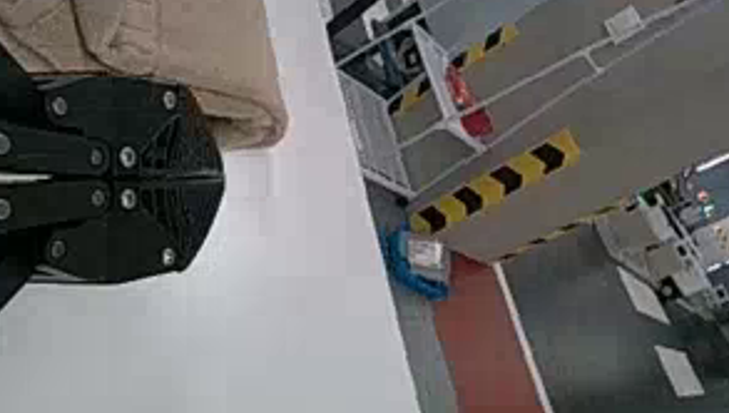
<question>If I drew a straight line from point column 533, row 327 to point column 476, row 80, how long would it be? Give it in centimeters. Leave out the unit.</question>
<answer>153.3</answer>
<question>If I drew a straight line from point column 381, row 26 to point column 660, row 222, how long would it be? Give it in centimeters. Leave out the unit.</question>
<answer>643.2</answer>
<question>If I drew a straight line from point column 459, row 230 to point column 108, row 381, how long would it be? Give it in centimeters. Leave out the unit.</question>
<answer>226.4</answer>
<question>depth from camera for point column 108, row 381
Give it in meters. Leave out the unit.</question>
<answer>0.271</answer>
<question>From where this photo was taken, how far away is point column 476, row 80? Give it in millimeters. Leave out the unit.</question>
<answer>2393</answer>
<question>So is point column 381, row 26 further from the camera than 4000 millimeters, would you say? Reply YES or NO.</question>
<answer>NO</answer>
